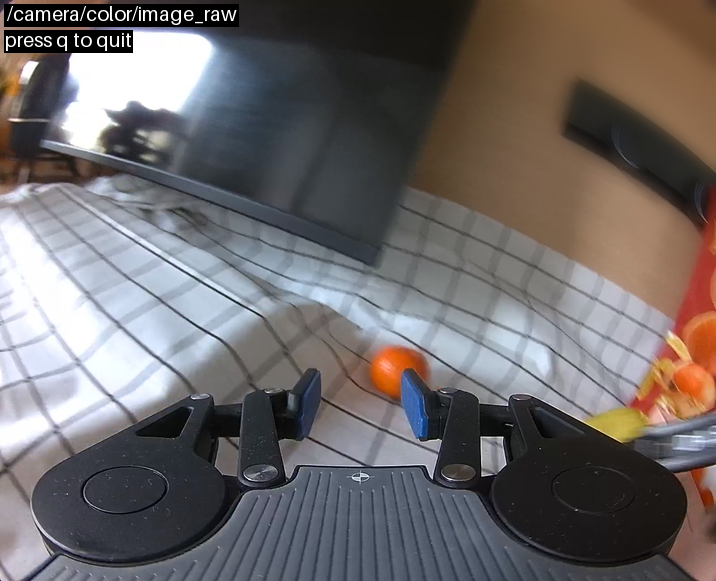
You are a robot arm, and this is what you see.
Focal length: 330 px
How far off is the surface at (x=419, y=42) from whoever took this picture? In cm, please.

23.5 centimeters

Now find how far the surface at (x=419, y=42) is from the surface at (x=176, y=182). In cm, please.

29.1 centimeters

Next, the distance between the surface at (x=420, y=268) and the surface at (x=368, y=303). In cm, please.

7.0 centimeters

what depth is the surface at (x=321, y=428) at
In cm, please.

20.8 centimeters

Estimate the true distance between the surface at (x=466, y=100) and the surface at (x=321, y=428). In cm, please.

38.3 centimeters

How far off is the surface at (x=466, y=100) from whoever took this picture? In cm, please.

34.2 centimeters

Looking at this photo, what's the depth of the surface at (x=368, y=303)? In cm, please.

34.0 centimeters

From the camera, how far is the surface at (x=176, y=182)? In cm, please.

32.3 centimeters

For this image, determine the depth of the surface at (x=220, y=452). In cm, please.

15.5 centimeters

